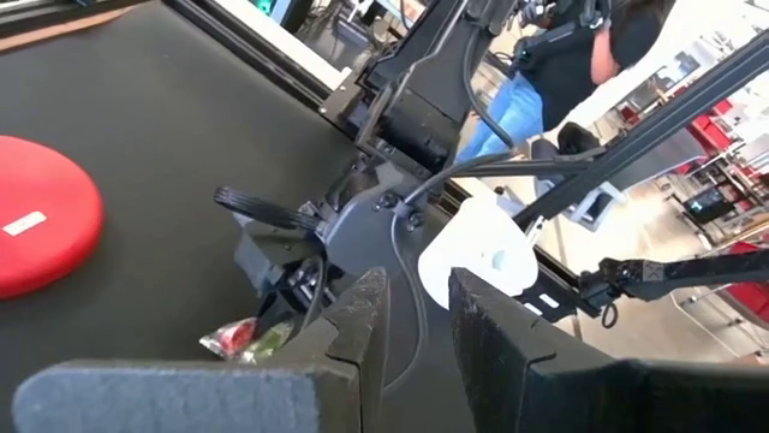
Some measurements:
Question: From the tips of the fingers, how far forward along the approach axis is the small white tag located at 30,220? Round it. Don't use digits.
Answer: Nineteen centimetres

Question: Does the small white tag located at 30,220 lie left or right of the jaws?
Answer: Left

